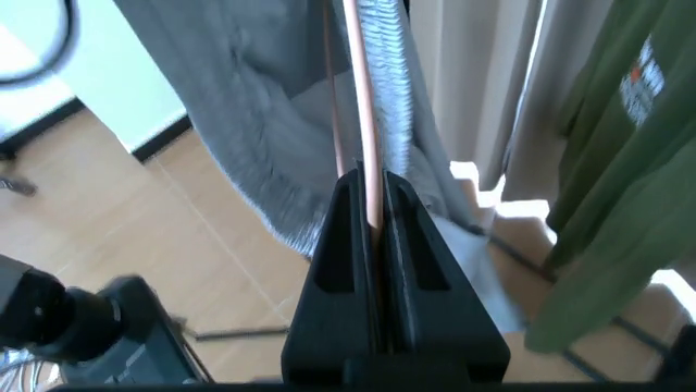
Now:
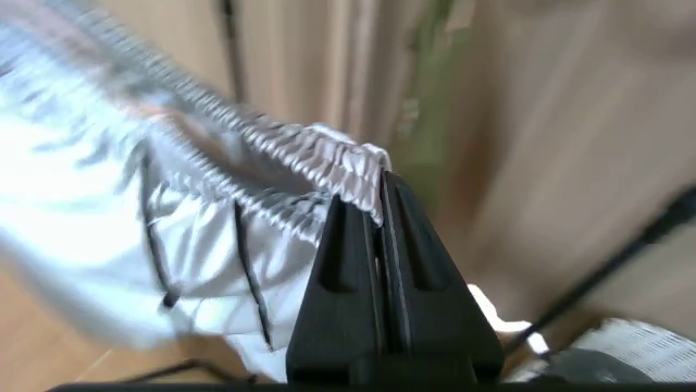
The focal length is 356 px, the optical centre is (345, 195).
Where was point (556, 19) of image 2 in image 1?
out of view
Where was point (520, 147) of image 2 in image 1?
out of view
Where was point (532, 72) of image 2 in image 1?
out of view
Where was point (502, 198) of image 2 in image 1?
out of view
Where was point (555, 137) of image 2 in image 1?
out of view
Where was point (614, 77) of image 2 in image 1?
out of view
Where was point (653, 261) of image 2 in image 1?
out of view
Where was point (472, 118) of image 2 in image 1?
out of view
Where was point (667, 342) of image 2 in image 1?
out of view
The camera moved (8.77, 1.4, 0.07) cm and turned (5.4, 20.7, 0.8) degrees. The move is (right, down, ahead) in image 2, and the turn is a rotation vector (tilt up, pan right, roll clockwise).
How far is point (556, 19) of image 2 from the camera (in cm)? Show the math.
Same point in image 1: out of view, so can't triangulate
Depth by eye ≈ 54.1 cm
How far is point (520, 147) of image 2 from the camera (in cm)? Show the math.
Same point in image 1: out of view, so can't triangulate
Depth by eye ≈ 73.2 cm
